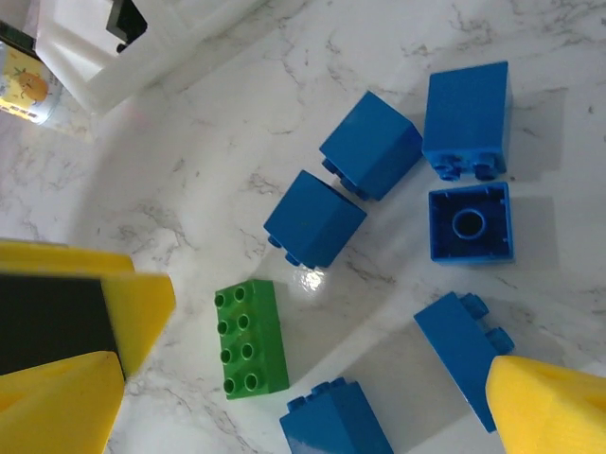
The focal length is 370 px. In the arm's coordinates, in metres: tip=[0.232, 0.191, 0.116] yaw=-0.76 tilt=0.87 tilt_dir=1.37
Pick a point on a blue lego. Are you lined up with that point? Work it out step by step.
Blue lego: pixel (371, 150)
Spot straight below the gripper: (422, 355)
Offset right in the image ≈ -0.007 m
Offset up in the image ≈ 0.094 m
Image right, in the arm's axes = (cos(yaw), sin(yaw)) = (cos(-0.76), sin(-0.76)) = (0.725, -0.689)
Image up, in the arm's axes = (-sin(yaw), cos(yaw)) = (0.689, 0.725)
Move = offset right × image right + offset up × image up = -0.007 × (0.725, -0.689) + 0.094 × (0.689, 0.725) = (0.060, 0.073) m
New position = tip + move = (0.232, 0.191) + (0.060, 0.073) = (0.292, 0.264) m
Distance to move = √(0.060² + 0.073²) = 0.094 m
Lined up (within 0.02 m)? 0.094 ≥ 0.02, so no
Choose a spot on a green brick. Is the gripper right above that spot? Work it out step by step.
Green brick: pixel (253, 359)
Spot straight below the gripper: (422, 355)
Offset right in the image ≈ -0.087 m
Offset up in the image ≈ -0.004 m
Image right, in the arm's axes = (cos(yaw), sin(yaw)) = (cos(-0.76), sin(-0.76)) = (0.725, -0.689)
Image up, in the arm's axes = (-sin(yaw), cos(yaw)) = (0.689, 0.725)
Move = offset right × image right + offset up × image up = -0.087 × (0.725, -0.689) + (-0.004) × (0.689, 0.725) = (-0.066, 0.057) m
New position = tip + move = (0.232, 0.191) + (-0.066, 0.057) = (0.166, 0.248) m
Distance to move = √((-0.066)² + 0.057²) = 0.087 m
Lined up (within 0.02 m)? 0.087 ≥ 0.02, so no
